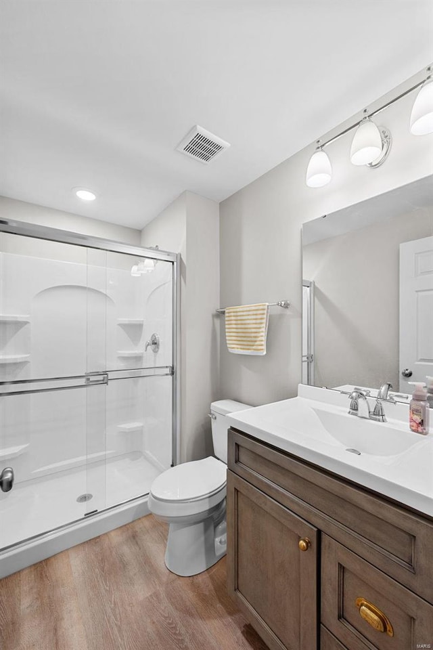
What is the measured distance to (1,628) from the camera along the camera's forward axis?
3.89ft

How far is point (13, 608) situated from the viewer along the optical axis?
1272mm

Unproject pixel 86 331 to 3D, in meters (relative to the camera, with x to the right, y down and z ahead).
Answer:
(-0.88, 0.04, 1.94)

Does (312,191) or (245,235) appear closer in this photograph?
(312,191)

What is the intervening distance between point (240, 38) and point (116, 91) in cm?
58

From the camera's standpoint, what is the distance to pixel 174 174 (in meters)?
1.90

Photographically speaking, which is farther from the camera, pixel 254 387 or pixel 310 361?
pixel 254 387

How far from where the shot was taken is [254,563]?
42.2 inches

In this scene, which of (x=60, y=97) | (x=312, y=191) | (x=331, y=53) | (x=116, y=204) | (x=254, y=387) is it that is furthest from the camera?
(x=116, y=204)

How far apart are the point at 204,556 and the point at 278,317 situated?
1.36 m

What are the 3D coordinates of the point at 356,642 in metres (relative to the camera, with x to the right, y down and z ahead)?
(0.36, 0.82, 0.74)

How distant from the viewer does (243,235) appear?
2041mm

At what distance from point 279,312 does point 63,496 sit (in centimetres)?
185

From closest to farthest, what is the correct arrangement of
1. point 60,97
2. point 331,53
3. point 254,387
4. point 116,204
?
point 331,53
point 60,97
point 254,387
point 116,204

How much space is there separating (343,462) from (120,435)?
173 centimetres

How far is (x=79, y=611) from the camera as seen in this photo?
4.13 feet

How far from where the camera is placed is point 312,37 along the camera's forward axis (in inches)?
41.0

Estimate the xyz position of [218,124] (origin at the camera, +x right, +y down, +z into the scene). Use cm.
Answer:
(1, -103, 146)

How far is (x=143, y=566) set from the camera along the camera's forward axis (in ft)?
4.92

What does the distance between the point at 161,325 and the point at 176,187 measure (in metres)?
1.01

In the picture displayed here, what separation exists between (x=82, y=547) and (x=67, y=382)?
95cm

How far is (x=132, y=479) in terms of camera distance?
205 cm
